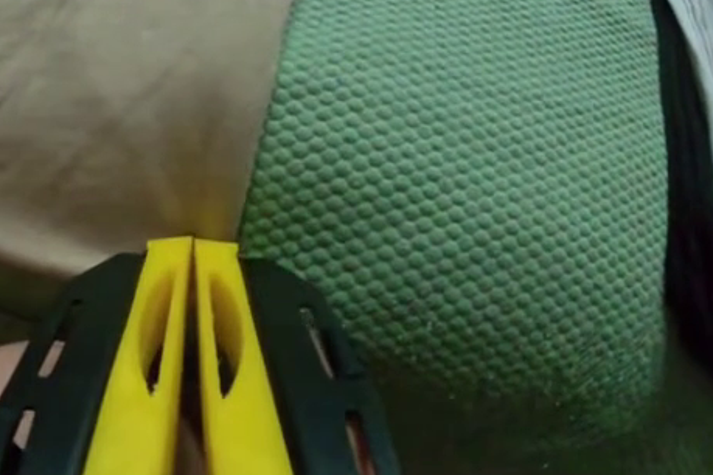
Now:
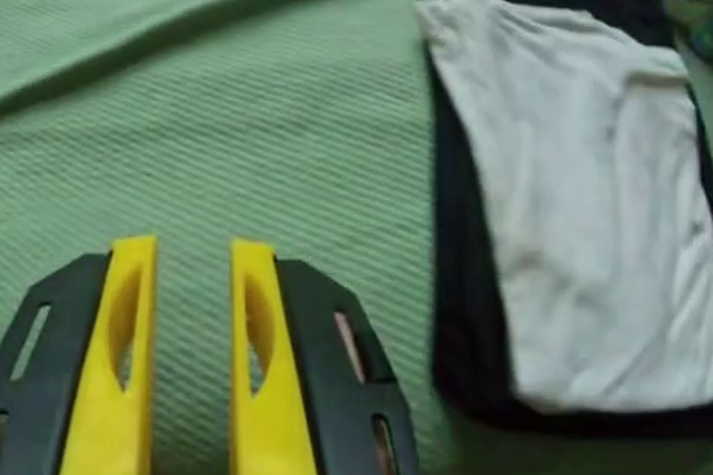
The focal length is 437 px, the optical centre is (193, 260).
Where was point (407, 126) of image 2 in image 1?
[638, 31]
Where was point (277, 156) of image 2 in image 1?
[522, 2]
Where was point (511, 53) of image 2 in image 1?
out of view
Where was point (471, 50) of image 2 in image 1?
out of view
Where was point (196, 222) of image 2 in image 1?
[441, 35]
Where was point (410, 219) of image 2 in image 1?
[648, 119]
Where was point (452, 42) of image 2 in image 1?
out of view
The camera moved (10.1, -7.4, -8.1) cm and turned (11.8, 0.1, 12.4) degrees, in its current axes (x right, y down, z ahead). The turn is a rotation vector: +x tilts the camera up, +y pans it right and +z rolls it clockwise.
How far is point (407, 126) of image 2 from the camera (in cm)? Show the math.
Match in image 1: (638, 31)
Lens distortion: too large to triangulate
Estimated depth: about 28.2 cm
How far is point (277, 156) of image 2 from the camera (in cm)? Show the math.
Match in image 1: (522, 2)
Lens distortion: too large to triangulate
Estimated depth: about 29.8 cm
